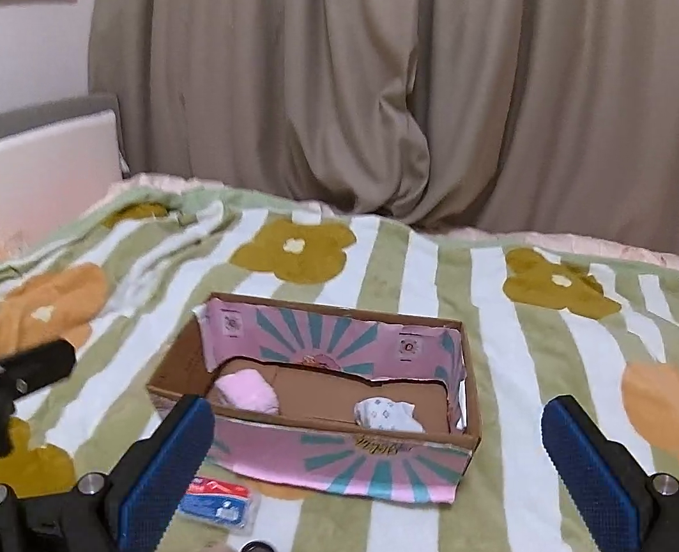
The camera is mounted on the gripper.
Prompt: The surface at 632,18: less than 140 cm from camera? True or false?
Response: true

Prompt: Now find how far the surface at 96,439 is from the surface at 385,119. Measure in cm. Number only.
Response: 89.2

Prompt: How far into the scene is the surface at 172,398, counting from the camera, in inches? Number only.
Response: 13.1

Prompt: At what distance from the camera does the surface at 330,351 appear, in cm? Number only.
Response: 47.8

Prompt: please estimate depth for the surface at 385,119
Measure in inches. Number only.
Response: 36.2

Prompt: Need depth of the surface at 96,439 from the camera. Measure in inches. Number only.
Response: 14.9

